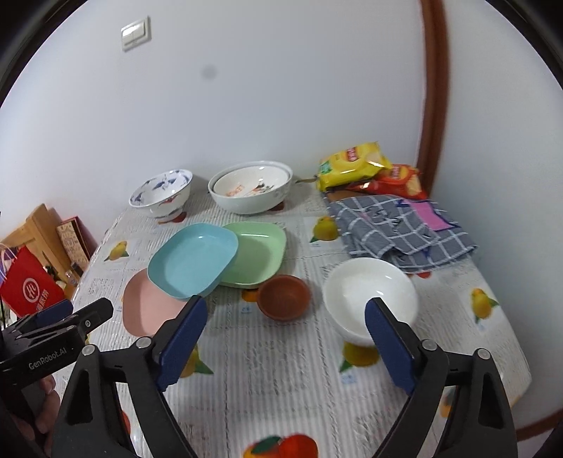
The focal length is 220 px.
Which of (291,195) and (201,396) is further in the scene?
(291,195)

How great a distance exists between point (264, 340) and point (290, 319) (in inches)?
1.90

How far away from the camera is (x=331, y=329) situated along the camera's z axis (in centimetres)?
26.9

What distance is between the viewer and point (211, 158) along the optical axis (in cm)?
53.2

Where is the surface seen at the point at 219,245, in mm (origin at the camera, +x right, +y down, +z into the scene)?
(-107, 8, 337)

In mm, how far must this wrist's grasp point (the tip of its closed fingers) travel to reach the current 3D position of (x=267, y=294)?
170

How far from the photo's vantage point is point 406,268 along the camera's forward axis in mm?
315

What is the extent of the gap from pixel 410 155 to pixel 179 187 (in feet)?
2.307

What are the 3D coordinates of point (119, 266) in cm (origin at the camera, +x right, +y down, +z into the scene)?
(-36.7, 5.8, 37.1)

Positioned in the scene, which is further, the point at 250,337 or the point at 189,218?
the point at 189,218

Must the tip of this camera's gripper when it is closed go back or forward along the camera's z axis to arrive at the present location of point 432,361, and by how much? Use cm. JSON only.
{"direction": "back", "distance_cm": 7.3}

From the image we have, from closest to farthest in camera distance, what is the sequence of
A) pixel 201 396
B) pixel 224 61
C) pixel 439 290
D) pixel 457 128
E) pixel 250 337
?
pixel 201 396 < pixel 250 337 < pixel 439 290 < pixel 224 61 < pixel 457 128

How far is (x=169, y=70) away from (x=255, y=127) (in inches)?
11.23

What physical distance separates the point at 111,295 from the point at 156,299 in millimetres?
128

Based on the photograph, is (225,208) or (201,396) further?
(225,208)

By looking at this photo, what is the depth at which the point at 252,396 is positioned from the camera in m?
0.207

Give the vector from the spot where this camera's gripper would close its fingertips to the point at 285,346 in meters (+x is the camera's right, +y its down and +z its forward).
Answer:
(-0.002, 0.100, 0.128)

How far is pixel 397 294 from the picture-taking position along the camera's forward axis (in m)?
0.254

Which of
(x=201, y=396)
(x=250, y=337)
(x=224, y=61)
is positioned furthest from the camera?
(x=224, y=61)

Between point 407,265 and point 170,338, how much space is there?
1.130 ft

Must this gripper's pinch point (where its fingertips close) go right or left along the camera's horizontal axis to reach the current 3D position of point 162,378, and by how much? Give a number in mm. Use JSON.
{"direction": "left", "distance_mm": 46}

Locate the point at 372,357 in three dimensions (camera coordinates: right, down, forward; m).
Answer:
(0.110, 0.149, 0.231)

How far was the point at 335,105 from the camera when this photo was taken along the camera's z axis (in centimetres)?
47.2

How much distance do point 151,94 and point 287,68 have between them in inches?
13.78

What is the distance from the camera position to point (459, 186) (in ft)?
1.487

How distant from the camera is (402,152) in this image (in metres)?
0.565

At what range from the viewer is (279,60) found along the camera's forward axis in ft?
1.255
